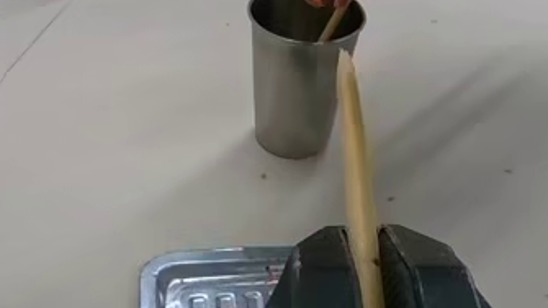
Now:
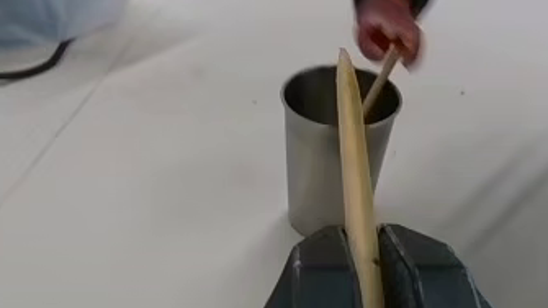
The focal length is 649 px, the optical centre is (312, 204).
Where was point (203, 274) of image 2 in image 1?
[170, 184]
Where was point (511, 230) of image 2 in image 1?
[468, 153]
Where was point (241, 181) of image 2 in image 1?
[210, 98]
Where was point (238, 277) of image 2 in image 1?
[203, 188]
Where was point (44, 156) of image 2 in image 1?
[16, 68]
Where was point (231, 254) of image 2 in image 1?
[197, 166]
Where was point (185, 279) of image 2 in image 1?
[152, 187]
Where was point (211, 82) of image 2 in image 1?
[184, 2]
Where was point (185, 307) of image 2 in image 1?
[151, 213]
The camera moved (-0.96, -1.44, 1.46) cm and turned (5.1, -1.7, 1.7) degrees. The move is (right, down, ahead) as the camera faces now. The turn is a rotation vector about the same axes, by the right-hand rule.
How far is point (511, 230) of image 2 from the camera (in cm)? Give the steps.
Same point in image 1: (468, 153)
Lens distortion: small
Corrected for the turn = (468, 153) rotated by (-5.1, 1.7, -1.7) degrees = (487, 206)
Disparity in x = 487 - 511 = -24 px
Pixels from centre = 487 - 312 = 175 px
Depth = (focal length * move right - pixels from centre * move ahead) / disparity = (649 * (-0.96) - 175 * 1.46) / (-24) = (-623.04 - 255.5) / (-24) = -878.54 / (-24) = 36.6 cm
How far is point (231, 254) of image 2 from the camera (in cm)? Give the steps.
Same point in image 1: (197, 166)
Lens distortion: small
Corrected for the turn = (197, 166) rotated by (-5.1, 1.7, -1.7) degrees = (217, 227)
Disparity in y = 227 - 254 = -27 px
Pixels from centre = 227 - 204 = 23 px
Depth = (focal length * move down - pixels from centre * move ahead) / disparity = (649 * (-1.44) - 23 * 1.46) / (-27) = (-934.56 - 33.58) / (-27) = -968.14 / (-27) = 35.9 cm
